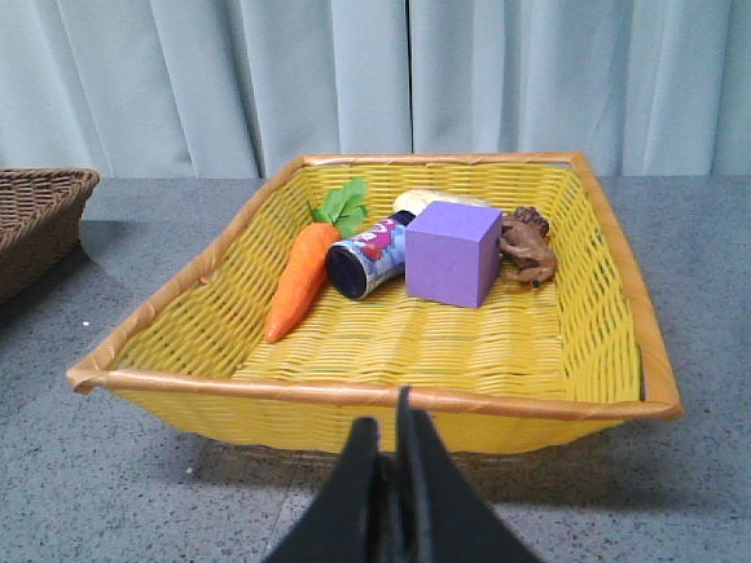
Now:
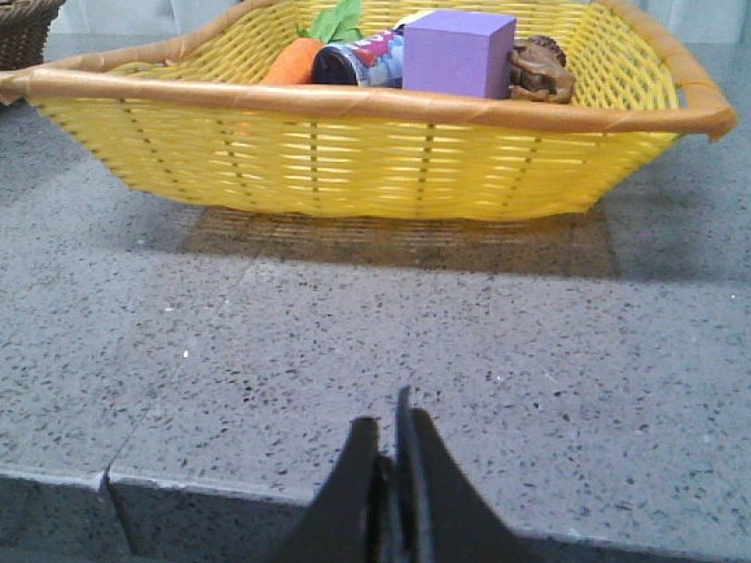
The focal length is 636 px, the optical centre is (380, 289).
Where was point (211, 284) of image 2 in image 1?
[254, 524]
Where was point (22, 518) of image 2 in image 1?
out of view
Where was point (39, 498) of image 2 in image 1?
out of view
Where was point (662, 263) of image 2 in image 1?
[636, 486]
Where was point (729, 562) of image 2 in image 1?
out of view
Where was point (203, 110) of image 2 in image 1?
[249, 400]
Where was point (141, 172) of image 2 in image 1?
[192, 426]
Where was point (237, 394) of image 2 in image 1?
out of view
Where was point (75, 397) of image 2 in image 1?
out of view
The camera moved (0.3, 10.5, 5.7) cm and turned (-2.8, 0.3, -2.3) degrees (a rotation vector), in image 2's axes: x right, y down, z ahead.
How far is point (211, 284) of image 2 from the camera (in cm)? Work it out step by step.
In image 1: (254, 524)
Lens distortion: small
Without the rotation = (254, 524) rotated by (2.8, -0.3, 2.3) degrees = (244, 484)
Parallax in y = 484 - 284 = 200 px
Pixels from centre = 484 - 289 = 195 px
Depth = (focal length * move down - pixels from centre * move ahead) / parallax = (636 * 10.5 - 195 * 5.7) / 200 = (6678 - 1111.5) / 200 = 5566.5 / 200 = 27.8 cm
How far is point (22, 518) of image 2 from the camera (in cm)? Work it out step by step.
In image 1: out of view, so can't triangulate
Depth ~ 20.3 cm
